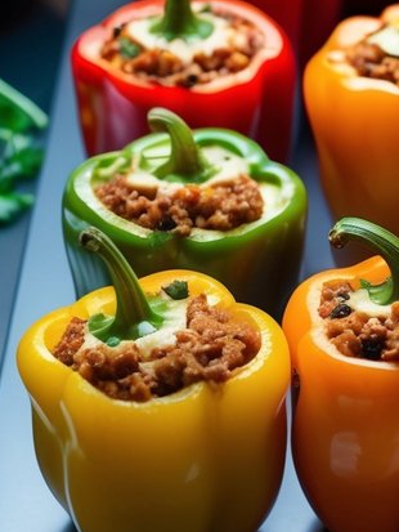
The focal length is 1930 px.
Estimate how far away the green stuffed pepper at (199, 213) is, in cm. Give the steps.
Endpoints: (61, 213), (307, 213)
Actual span ≈ 30.7 cm
Span in pixels = 307 - 61 = 246 px
Depth = focal length · actual span / span in pixels = 1930 · 30.7 / 246 = 240.9 cm
